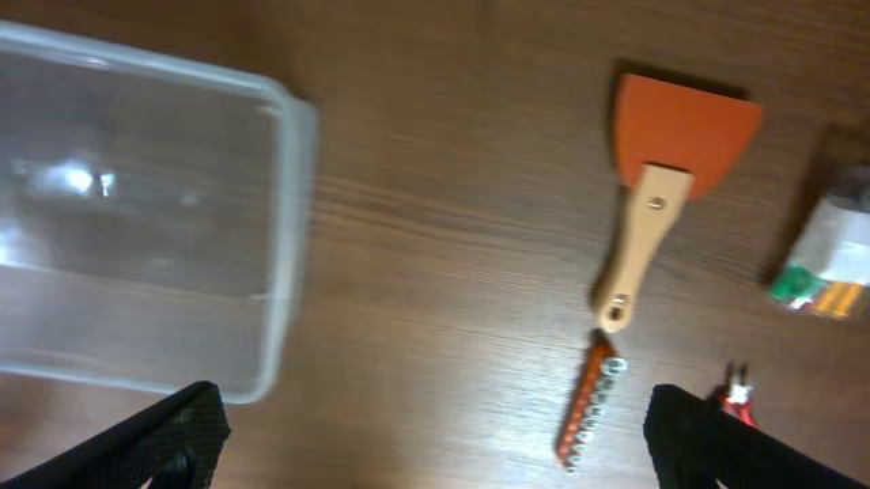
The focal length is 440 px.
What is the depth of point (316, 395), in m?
0.38
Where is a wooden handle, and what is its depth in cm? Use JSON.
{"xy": [657, 197], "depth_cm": 31.1}
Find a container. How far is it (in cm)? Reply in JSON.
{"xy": [158, 143], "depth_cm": 31.2}
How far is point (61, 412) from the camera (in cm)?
37.9
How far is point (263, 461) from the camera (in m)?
0.40
